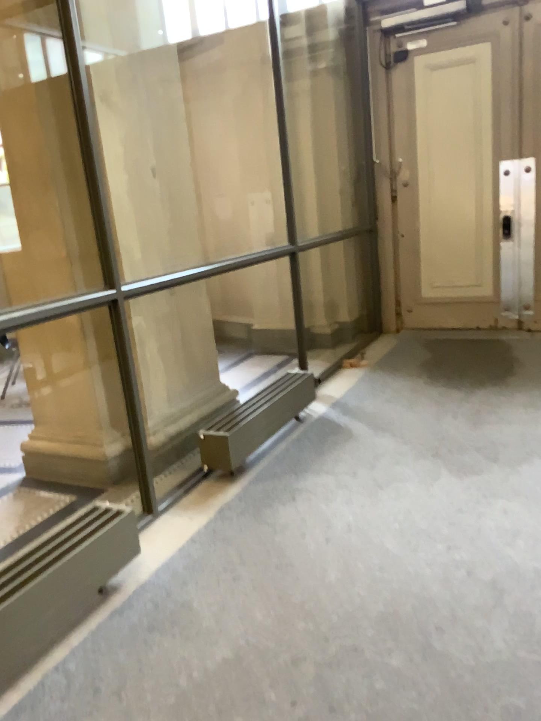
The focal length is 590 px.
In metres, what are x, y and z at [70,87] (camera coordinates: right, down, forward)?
(-1.04, -1.41, 3.08)

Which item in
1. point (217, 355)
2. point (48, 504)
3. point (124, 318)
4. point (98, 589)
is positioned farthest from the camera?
point (217, 355)

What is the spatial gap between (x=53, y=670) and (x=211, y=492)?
1.26m

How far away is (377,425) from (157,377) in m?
1.45

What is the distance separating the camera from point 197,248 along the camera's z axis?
13.1 feet

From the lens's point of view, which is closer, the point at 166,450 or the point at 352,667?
the point at 352,667

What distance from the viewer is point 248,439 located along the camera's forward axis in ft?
11.1

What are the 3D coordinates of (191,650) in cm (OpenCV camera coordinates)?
(-27, 100, 204)

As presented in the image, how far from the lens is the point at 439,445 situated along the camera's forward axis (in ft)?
11.4

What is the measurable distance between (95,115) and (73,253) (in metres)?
0.73

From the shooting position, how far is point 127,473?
3459mm

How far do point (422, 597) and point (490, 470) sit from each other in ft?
3.73

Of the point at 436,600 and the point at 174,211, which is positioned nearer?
the point at 436,600

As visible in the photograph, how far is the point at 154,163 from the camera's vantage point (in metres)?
3.56

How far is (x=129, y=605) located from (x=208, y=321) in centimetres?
224

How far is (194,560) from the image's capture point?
2561 mm

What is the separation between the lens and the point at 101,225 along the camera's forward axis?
2.87 meters

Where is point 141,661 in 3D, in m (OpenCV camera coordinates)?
(-0.44, 1.03, 2.01)

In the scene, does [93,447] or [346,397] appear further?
[346,397]

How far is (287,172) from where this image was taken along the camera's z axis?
14.1 ft

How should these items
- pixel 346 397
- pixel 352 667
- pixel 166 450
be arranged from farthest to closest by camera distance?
pixel 346 397 → pixel 166 450 → pixel 352 667

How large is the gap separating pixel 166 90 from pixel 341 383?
8.25 feet

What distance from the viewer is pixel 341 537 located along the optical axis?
2.62 metres
